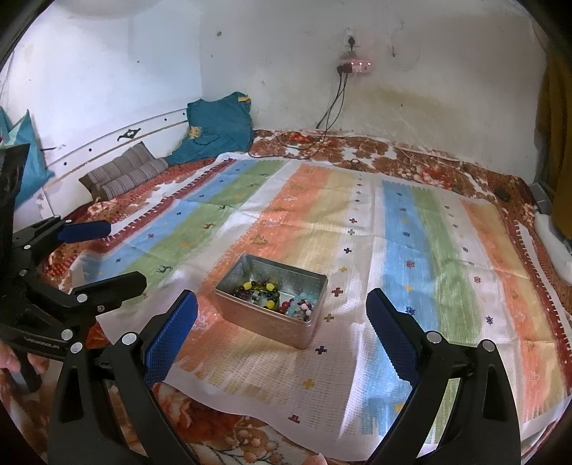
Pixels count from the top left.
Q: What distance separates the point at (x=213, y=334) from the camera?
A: About 29.2 cm
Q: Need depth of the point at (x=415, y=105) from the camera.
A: About 79.7 cm
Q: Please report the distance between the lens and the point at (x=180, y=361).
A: About 23.4 cm
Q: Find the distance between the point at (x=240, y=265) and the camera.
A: About 35.2 cm
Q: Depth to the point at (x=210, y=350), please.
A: About 26.3 cm
